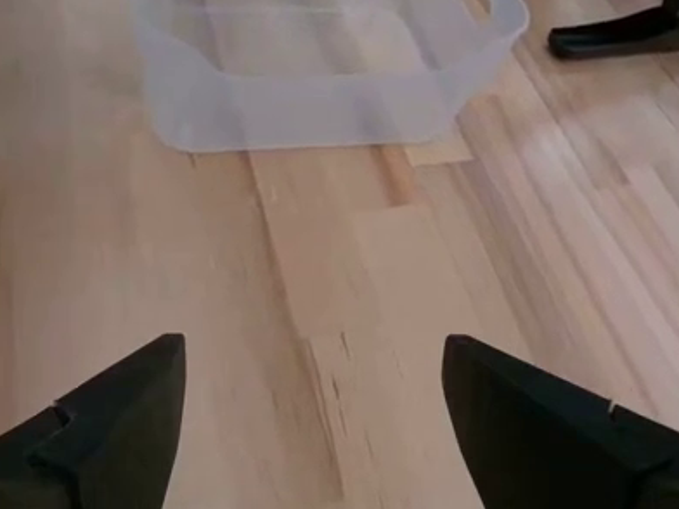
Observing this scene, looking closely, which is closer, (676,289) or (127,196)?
(127,196)

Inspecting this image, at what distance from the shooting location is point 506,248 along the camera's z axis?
319mm

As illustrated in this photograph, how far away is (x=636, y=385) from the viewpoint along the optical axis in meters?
0.294

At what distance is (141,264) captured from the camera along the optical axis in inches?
10.30

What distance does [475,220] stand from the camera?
1.063ft

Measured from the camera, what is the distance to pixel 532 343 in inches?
11.47

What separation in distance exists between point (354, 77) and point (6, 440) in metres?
0.249

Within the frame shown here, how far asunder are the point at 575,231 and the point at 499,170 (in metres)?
0.055

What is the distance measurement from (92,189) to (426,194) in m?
0.182

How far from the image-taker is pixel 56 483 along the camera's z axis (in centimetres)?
5.2

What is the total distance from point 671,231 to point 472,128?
0.424ft

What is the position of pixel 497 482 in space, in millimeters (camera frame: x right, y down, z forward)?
(24, 35, 90)

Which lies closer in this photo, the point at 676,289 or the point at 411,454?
the point at 411,454

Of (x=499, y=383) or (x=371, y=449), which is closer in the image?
(x=499, y=383)

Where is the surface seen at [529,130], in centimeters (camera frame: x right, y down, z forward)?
(11.9, -7.8, 37.4)

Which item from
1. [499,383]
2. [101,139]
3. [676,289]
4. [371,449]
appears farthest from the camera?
[676,289]

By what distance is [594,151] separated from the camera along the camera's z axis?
37.7cm

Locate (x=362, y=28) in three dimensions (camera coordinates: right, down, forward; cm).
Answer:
(1.5, -15.5, 39.1)

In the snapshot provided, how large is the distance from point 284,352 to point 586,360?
0.495ft

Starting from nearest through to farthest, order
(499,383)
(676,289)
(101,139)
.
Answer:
(499,383), (101,139), (676,289)

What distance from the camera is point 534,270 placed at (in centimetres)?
31.5

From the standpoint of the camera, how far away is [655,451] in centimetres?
6.7

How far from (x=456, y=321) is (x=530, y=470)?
208mm
